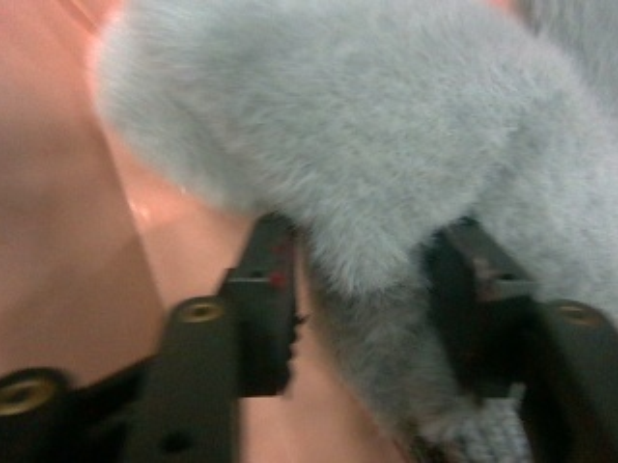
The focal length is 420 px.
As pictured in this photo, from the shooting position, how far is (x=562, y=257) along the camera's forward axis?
0.09m

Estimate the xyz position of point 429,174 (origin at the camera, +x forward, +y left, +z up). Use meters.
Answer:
(0.090, -0.026, 0.012)

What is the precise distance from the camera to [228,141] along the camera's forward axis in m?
0.09

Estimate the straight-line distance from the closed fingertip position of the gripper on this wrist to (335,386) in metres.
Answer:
0.04

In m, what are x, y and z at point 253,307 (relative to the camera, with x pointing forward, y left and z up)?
(0.074, 0.010, -0.013)

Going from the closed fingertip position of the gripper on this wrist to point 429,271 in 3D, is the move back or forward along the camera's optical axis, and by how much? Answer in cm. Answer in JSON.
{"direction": "back", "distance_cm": 1.8}

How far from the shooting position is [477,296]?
74mm

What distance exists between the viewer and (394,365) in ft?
0.31

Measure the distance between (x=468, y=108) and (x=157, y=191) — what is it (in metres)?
0.11

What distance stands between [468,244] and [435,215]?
10 mm

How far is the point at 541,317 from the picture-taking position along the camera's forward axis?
0.07 metres

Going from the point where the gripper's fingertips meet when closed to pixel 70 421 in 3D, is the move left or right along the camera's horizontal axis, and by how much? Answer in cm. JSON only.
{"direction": "left", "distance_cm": 4.7}

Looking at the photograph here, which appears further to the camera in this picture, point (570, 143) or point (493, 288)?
point (570, 143)

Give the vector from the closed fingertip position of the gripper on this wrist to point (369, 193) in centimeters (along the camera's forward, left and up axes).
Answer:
(-2.2, 0.1, 1.5)

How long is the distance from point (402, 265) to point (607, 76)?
7.4cm

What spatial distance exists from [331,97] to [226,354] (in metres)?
0.06

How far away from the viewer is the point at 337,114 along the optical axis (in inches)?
3.47

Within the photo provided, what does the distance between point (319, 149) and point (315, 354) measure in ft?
0.21

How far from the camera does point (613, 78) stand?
0.10 meters

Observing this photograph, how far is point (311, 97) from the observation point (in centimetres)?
8.8

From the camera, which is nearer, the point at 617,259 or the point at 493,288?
the point at 493,288

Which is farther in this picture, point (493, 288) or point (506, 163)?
point (506, 163)

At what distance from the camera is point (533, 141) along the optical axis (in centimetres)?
9.2

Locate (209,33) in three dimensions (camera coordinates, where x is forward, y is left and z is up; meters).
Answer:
(0.088, 0.021, 0.041)
